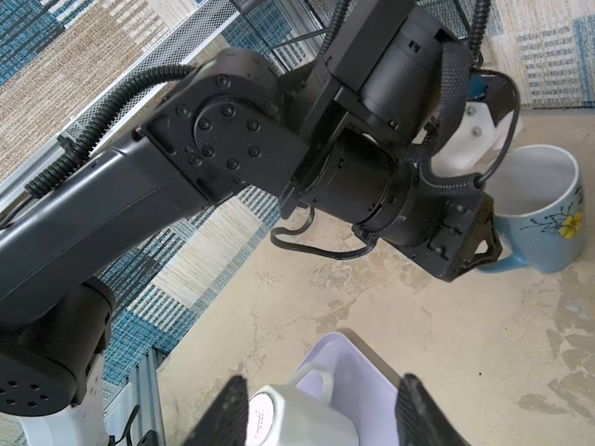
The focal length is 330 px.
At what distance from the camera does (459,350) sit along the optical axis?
1.107ft

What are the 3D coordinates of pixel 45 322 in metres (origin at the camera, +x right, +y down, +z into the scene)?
(-0.181, 0.067, 0.256)

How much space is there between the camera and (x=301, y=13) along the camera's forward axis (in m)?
0.712

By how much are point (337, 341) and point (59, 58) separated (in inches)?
25.30

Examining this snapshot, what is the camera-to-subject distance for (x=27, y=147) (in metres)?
0.611

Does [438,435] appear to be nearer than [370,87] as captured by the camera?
Yes

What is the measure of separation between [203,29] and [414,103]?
0.609 metres

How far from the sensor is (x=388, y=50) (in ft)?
0.561

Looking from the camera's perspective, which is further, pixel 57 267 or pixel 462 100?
pixel 57 267

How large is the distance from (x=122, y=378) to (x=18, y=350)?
0.639 m

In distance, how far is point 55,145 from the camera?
1.997 ft

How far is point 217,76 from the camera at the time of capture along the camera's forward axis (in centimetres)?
16.3

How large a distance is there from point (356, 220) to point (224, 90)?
0.370 feet

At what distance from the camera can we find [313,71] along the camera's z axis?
19.1 centimetres

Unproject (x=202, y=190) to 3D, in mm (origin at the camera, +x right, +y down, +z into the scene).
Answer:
(-54, -18, 195)

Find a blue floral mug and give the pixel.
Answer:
[539,209]

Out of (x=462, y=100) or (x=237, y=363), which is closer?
(x=462, y=100)

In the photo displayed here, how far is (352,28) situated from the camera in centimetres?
17.1
